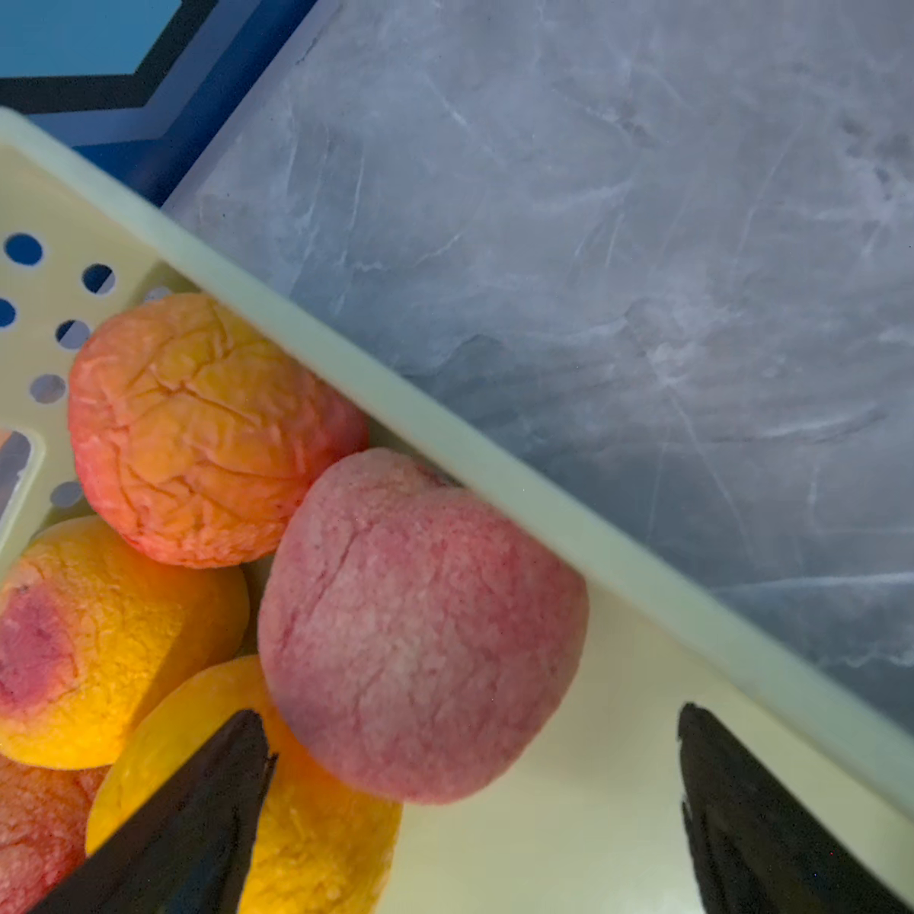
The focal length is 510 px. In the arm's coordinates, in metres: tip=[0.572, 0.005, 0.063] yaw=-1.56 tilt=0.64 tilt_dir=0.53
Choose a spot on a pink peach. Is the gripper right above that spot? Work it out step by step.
Pink peach: pixel (421, 627)
Going straight down, the gripper lands at: (473, 738)
Offset right in the image ~ -0.004 m
Offset up in the image ~ 0.021 m
Image right, in the arm's axes = (cos(yaw), sin(yaw)) = (cos(-1.56), sin(-1.56)) = (0.011, -1.000)
Image up, in the arm's axes = (-sin(yaw), cos(yaw)) = (1.000, 0.011)
Move = offset right * image right + offset up * image up = -0.004 * (0.011, -1.000) + 0.021 * (1.000, 0.011) = (0.021, 0.004) m
New position = tip + move = (0.572, 0.005) + (0.021, 0.004) = (0.593, 0.009) m
Distance to move = sqrt(0.021**2 + 0.004**2) = 0.021 m
Lined up (within 0.02 m)? 0.021 >= 0.02, so no
